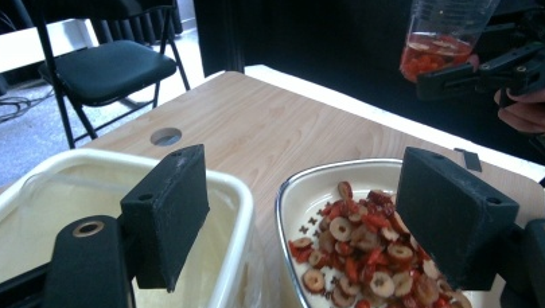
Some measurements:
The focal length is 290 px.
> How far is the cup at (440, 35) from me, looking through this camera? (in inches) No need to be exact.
Approximately 9 in
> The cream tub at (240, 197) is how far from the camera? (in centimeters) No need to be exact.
Approximately 19 cm
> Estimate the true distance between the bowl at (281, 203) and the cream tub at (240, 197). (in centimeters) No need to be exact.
Approximately 3 cm
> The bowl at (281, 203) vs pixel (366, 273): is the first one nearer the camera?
Nope
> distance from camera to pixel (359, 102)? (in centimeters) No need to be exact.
Approximately 144 cm
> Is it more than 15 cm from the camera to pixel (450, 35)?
Yep
